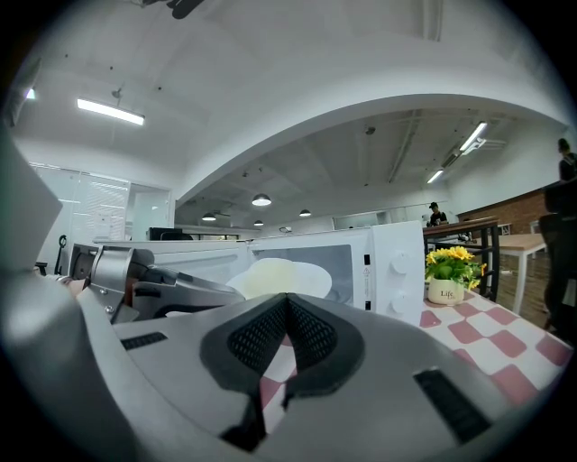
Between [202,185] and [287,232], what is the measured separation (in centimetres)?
226.6

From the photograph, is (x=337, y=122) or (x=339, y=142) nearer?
(x=337, y=122)

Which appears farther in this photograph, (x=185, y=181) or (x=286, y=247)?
(x=185, y=181)

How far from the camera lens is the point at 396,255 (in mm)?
212

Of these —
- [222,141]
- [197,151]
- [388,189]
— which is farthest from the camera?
[388,189]

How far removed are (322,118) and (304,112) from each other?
0.220 m

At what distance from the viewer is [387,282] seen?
0.714 feet

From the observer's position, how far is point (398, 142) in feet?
8.709

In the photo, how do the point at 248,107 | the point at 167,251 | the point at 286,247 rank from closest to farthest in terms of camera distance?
the point at 167,251 < the point at 286,247 < the point at 248,107

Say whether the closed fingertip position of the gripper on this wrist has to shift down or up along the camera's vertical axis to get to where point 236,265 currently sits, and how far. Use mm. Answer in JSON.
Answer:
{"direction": "down", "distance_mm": 49}

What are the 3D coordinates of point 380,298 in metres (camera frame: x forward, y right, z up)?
(0.223, 0.179, -0.136)

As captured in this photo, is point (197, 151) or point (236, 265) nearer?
point (236, 265)

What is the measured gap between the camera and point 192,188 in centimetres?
222.8

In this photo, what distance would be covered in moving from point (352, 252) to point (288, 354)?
10.21 inches

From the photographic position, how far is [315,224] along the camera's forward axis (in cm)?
603.6

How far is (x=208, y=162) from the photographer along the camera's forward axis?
2.011 meters

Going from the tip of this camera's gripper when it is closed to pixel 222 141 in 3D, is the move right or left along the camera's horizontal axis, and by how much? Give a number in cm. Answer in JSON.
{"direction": "left", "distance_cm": 109.6}

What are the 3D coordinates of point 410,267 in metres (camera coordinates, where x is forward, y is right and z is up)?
(0.196, 0.223, -0.070)

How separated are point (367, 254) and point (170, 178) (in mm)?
3850

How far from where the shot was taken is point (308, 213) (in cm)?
604.1

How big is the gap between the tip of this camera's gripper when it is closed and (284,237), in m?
0.248

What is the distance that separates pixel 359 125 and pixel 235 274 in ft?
11.830

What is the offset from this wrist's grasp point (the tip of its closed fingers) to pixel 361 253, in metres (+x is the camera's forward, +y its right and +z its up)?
(0.162, 0.163, 0.002)

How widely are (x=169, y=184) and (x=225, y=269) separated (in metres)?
3.523

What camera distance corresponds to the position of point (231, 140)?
1.742 metres

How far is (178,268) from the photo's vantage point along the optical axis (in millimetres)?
220

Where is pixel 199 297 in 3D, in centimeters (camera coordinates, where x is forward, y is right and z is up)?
(10.1, -8.0, -6.1)
